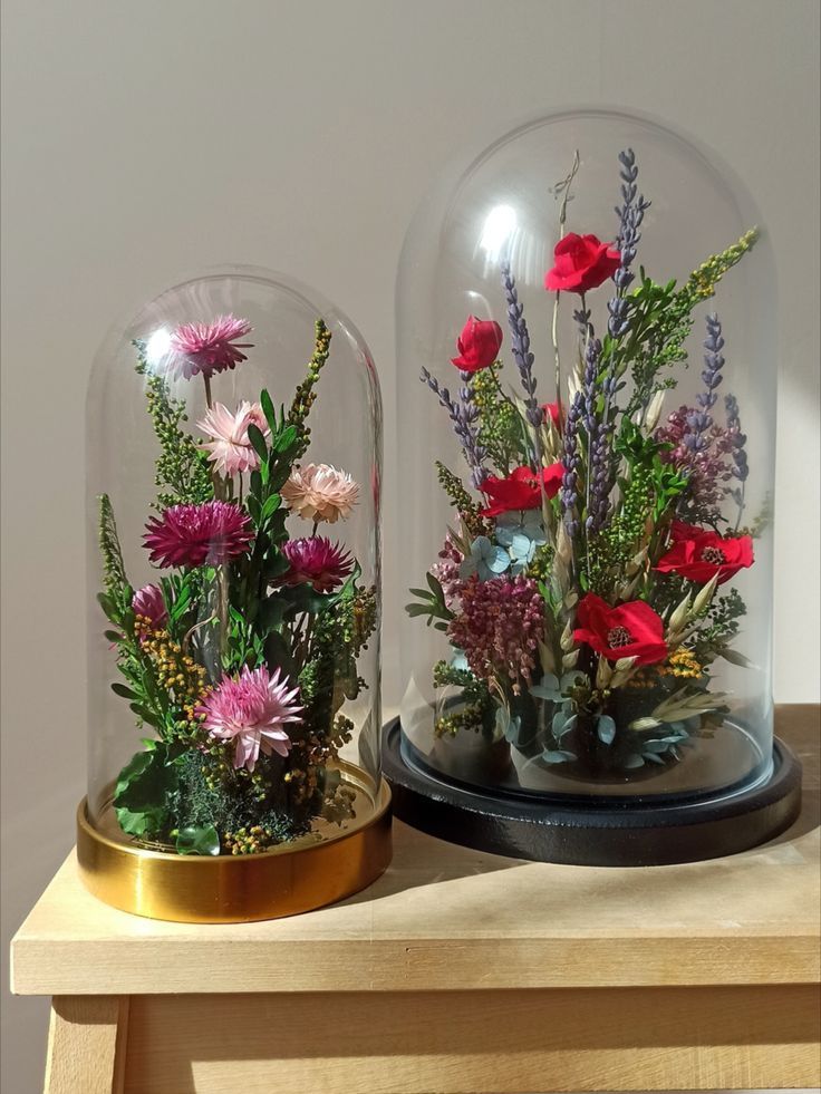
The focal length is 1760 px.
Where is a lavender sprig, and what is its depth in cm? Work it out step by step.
Location: (597, 438)
Edges: (595, 338), (599, 530)
Size in the image = sqrt((599 - 595)^2 + (530 - 338)^2) = 192 px
Real size ≈ 7.6 cm
Distance from the camera = focal length * real size / size in the image = 1760 * 7.6 / 192 = 69.7 cm
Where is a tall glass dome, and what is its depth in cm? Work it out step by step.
Location: (587, 467)
Edges: (587, 110), (592, 802)
Size in the image = sqrt((592 - 587)^2 + (802 - 110)^2) = 692 px
Real size ≈ 28.1 cm
Distance from the camera = focal length * real size / size in the image = 1760 * 28.1 / 692 = 71.5 cm
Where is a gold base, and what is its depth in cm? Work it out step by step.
Location: (240, 874)
Edges: (86, 886), (389, 854)
Size in the image = sqrt((389 - 86)^2 + (886 - 854)^2) = 305 px
Real size ≈ 11.1 cm
Distance from the camera = focal length * real size / size in the image = 1760 * 11.1 / 305 = 64.1 cm
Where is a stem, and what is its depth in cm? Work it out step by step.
Location: (556, 302)
Edges: (560, 418), (576, 151)
Size in the image = sqrt((576 - 560)^2 + (418 - 151)^2) = 267 px
Real size ≈ 10.9 cm
Distance from the camera = focal length * real size / size in the image = 1760 * 10.9 / 267 = 71.9 cm
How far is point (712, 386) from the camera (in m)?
0.716
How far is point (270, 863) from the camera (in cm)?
63.4
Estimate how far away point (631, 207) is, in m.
0.706
